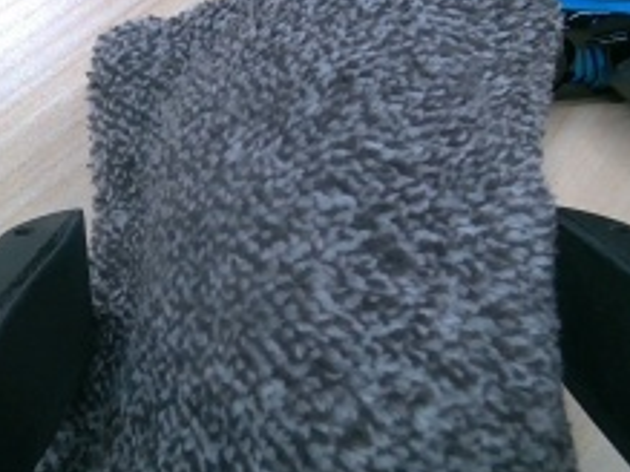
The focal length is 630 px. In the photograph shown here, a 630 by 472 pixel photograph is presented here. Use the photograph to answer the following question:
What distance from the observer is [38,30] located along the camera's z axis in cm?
15.4

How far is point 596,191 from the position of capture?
14.8cm

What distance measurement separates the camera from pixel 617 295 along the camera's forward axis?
0.080 m

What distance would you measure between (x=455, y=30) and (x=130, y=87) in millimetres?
56

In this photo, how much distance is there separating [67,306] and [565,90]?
0.415ft

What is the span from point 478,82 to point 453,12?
1.2 cm

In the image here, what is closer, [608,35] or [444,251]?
[444,251]

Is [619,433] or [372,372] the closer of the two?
[372,372]

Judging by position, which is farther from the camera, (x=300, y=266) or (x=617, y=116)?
(x=617, y=116)

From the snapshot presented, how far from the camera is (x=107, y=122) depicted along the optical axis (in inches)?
4.30

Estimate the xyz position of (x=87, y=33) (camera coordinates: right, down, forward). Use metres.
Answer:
(-0.059, -0.053, 0.155)

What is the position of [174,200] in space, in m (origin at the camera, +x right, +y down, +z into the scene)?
(-0.020, -0.005, 0.085)

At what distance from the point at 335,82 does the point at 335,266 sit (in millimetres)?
26

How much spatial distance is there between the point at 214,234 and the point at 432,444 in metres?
0.034

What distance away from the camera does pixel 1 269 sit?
7.4cm

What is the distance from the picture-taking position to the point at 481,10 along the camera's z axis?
0.292ft

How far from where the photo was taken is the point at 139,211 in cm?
9.9

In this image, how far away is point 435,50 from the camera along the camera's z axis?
8.3 cm

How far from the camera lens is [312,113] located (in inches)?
3.10

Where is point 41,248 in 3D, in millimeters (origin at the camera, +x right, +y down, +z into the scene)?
(-37, 2, 81)

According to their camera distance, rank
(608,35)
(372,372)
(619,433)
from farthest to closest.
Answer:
(608,35), (619,433), (372,372)

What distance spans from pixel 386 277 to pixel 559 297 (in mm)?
37

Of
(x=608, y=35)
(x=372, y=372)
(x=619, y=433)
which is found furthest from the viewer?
(x=608, y=35)
